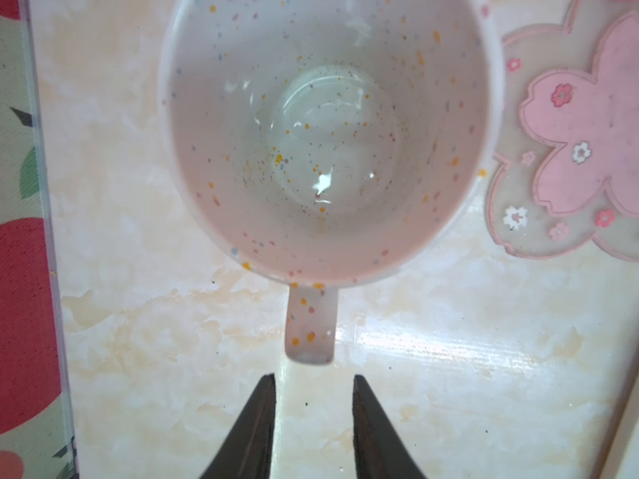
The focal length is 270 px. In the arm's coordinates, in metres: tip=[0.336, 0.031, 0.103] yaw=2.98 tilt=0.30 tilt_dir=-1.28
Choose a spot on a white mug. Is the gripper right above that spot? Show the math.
White mug: at (330, 145)
Where the gripper would land: (328, 286)
Offset right in the image ≈ 0.001 m
Offset up in the image ≈ 0.086 m
Image right, in the arm's axes = (cos(yaw), sin(yaw)) = (cos(2.98), sin(2.98)) = (-0.987, 0.161)
Image up, in the arm's axes = (-sin(yaw), cos(yaw)) = (-0.161, -0.987)
Move = offset right · image right + offset up · image up = 0.001 · (-0.987, 0.161) + 0.086 · (-0.161, -0.987) = (-0.015, -0.085) m
New position = tip + move = (0.336, 0.031) + (-0.015, -0.085) = (0.321, -0.054) m
Length of the move = √((-0.015)² + (-0.085)²) = 0.086 m
Lined up (within 0.02 m)? 0.086 ≥ 0.02, so no
